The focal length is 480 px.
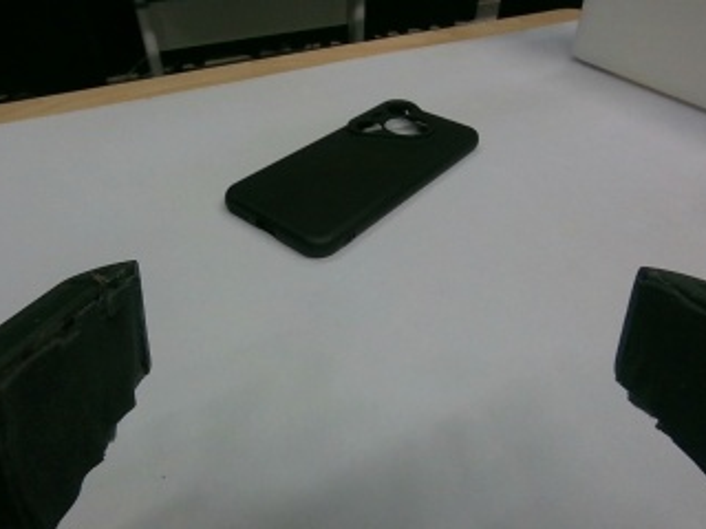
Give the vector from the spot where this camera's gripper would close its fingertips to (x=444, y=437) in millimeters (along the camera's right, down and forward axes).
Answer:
(26, 53, 54)

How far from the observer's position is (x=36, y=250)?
0.23 m

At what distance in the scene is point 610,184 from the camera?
295mm

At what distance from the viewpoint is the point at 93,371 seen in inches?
2.81

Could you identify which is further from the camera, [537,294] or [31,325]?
[537,294]

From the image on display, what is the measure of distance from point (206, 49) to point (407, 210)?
1.63 metres

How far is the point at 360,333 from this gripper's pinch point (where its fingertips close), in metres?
0.09

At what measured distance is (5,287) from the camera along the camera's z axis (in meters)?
0.21

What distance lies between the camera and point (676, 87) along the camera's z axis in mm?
384

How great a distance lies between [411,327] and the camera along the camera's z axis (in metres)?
0.20

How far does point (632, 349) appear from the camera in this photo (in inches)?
3.45

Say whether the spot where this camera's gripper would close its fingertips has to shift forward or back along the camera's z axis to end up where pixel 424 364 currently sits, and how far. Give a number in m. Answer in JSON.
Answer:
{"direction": "forward", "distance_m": 0.077}

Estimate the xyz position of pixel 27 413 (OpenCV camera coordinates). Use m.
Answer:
(-0.041, 0.019, 0.058)

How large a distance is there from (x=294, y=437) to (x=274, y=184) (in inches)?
5.85

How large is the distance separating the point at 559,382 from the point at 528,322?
1.20 inches

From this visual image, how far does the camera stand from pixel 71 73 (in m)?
1.50

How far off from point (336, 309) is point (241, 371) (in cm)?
4.9

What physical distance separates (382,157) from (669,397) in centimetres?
23.2

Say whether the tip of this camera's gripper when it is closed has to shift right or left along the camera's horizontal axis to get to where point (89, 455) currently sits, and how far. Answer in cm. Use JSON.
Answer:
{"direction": "left", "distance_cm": 4.6}

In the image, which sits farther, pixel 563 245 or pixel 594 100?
pixel 594 100

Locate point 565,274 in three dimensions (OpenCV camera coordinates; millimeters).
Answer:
(102, 5, 233)

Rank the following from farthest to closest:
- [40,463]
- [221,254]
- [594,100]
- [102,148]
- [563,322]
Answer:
[594,100], [102,148], [221,254], [563,322], [40,463]

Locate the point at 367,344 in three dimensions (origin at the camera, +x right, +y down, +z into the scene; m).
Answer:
(0.006, 0.033, 0.197)

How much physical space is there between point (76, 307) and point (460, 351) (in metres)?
0.15

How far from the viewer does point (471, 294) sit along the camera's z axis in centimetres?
22.0

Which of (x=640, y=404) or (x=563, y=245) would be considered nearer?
(x=640, y=404)

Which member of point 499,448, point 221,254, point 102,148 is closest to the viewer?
point 499,448
